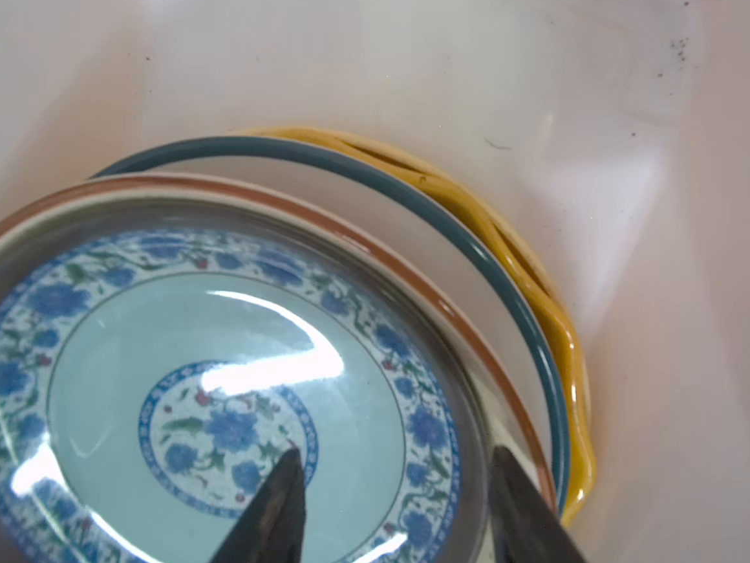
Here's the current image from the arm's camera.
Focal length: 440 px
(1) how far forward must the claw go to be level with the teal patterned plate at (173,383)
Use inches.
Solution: 1.2 in more.
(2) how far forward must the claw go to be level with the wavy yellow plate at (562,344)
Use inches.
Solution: 1.6 in more.
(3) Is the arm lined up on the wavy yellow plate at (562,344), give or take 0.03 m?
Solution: nope
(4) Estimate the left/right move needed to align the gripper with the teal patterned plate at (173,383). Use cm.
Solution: About 6.4 cm left, I think.
